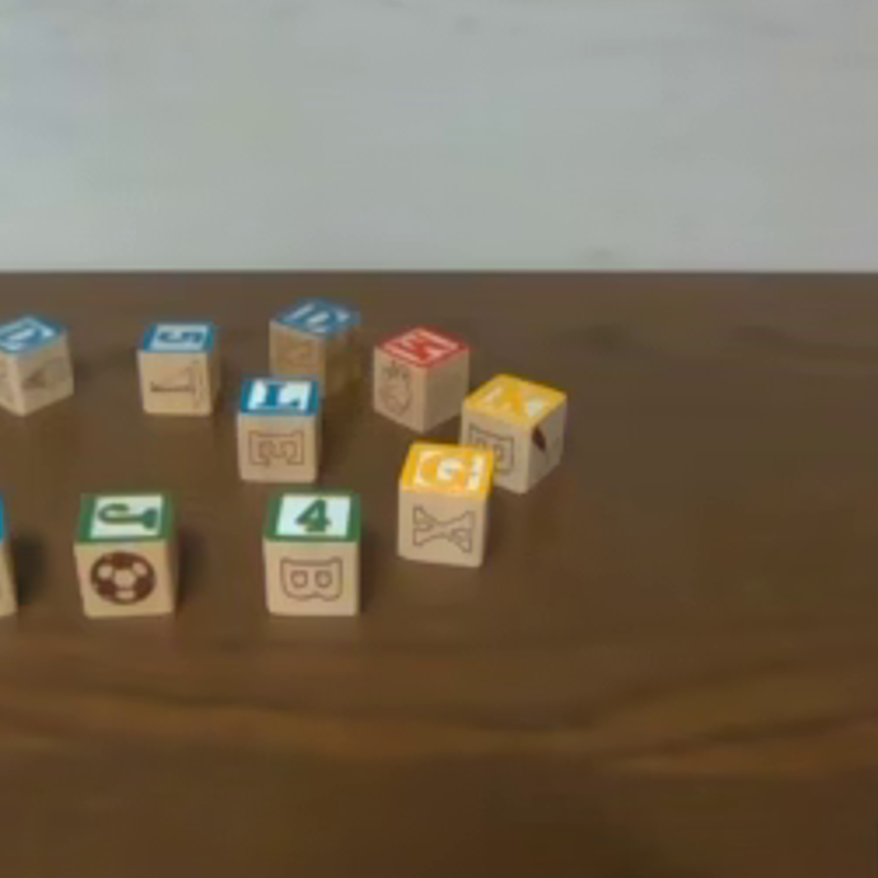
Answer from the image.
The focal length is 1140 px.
<question>Does the wooden block at pixel column 131, row 536 fit in 2 cm of space side to side?</question>
<answer>no</answer>
